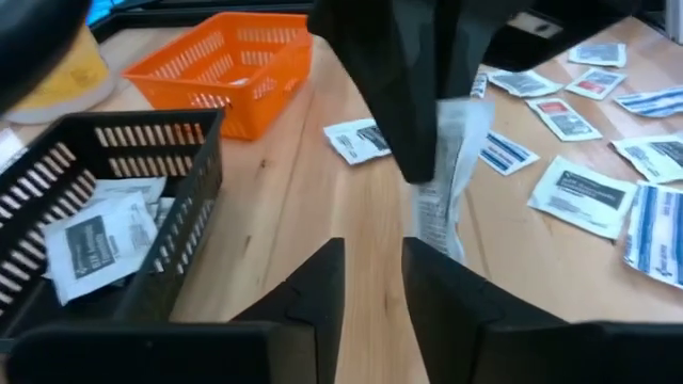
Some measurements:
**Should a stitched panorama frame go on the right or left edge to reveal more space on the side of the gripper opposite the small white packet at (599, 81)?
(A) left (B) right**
A

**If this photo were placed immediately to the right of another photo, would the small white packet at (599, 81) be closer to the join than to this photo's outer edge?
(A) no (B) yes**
A

